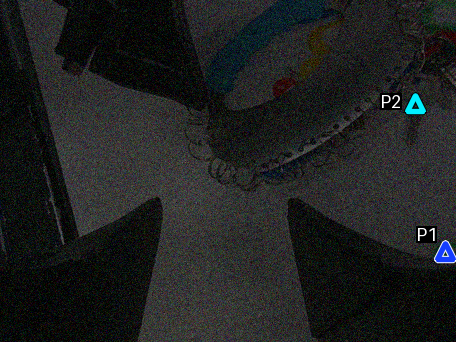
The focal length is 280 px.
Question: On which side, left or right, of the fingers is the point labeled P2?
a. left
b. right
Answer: b

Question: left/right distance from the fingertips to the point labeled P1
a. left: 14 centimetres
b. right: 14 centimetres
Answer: b

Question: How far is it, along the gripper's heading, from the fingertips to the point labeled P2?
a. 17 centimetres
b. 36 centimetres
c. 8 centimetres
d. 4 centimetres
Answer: c

